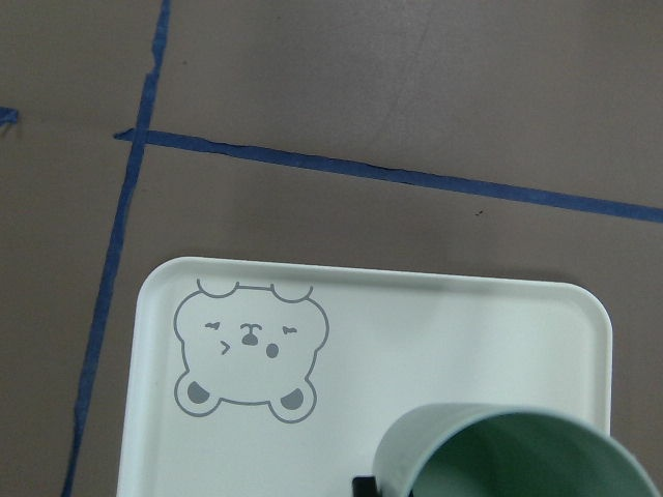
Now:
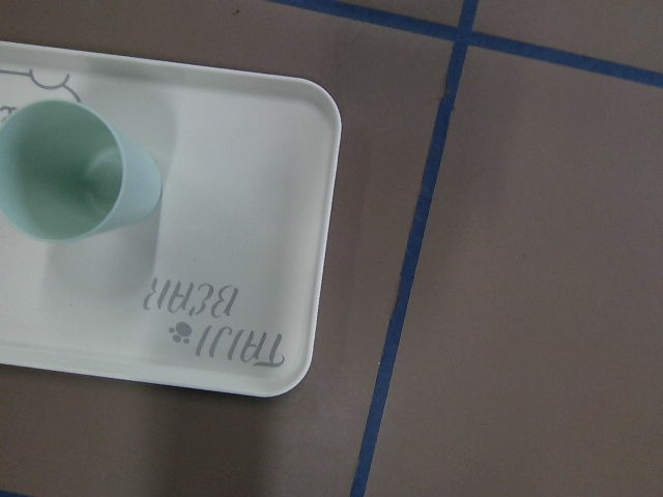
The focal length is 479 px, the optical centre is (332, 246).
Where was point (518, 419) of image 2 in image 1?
out of view
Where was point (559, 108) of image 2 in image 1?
out of view
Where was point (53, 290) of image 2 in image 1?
out of view
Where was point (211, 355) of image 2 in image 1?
out of view
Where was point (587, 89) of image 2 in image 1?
out of view
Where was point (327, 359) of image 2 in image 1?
out of view
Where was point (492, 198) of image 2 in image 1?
out of view
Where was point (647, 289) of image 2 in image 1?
out of view
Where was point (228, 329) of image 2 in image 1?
out of view
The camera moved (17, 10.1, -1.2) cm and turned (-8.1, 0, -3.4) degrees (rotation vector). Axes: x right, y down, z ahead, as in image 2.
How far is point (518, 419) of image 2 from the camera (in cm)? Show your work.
Match in image 1: out of view, so can't triangulate
Depth ≈ 34.9 cm
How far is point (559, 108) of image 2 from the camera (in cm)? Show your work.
Match in image 1: out of view, so can't triangulate
Depth ≈ 33.9 cm
